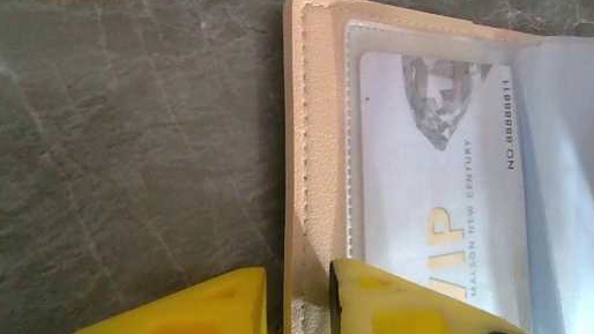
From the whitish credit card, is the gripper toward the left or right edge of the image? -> left
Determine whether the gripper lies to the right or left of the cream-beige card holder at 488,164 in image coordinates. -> left
